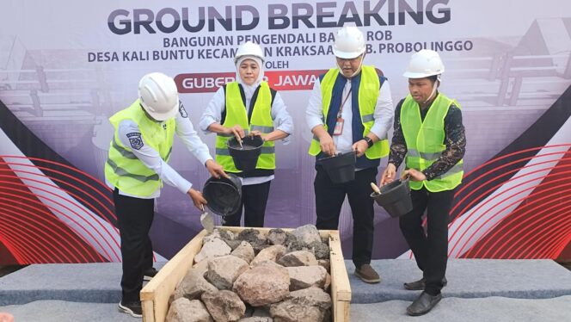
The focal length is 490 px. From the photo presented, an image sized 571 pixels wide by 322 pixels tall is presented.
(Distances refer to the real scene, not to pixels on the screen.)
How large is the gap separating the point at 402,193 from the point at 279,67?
1.62 m

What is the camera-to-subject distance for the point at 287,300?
237cm

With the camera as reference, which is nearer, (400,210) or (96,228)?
(400,210)

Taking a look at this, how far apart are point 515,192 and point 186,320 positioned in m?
2.92

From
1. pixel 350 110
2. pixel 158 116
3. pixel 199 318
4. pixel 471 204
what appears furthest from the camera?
pixel 471 204

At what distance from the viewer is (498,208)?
399 cm

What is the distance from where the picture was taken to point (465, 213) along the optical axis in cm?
401

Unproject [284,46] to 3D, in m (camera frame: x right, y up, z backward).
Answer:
(-0.01, 0.90, -3.87)

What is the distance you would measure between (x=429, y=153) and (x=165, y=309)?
1.75m

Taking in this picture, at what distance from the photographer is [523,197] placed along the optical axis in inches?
156

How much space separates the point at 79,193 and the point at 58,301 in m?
0.98

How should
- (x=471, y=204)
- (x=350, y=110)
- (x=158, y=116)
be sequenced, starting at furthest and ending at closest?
(x=471, y=204) → (x=350, y=110) → (x=158, y=116)

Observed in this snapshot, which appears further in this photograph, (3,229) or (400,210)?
(3,229)

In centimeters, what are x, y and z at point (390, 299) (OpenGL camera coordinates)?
(72, -94, -333)

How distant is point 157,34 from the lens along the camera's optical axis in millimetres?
3900

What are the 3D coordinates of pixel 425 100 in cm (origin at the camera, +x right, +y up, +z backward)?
(84, 36, -293)

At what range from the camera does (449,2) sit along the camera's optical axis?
3.77 m

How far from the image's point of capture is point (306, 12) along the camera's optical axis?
12.6 feet

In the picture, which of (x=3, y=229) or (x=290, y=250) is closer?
(x=290, y=250)

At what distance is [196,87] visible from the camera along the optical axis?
13.0 ft

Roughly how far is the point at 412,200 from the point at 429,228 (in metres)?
0.21

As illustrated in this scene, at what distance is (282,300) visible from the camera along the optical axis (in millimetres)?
2393

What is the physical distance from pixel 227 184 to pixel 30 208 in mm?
2137
